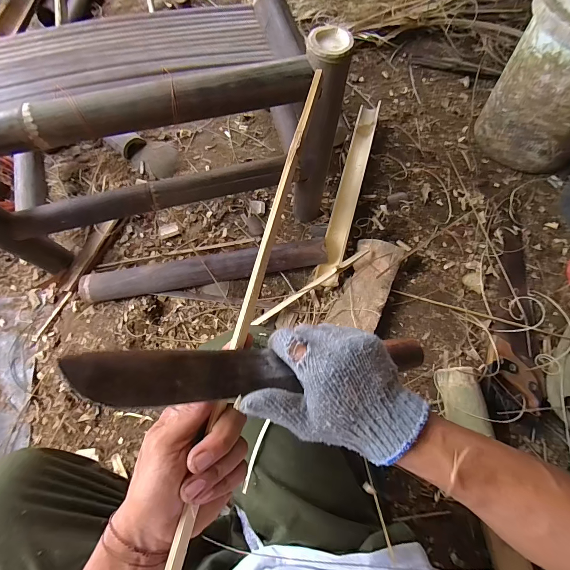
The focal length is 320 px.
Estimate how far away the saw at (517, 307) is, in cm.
71.7
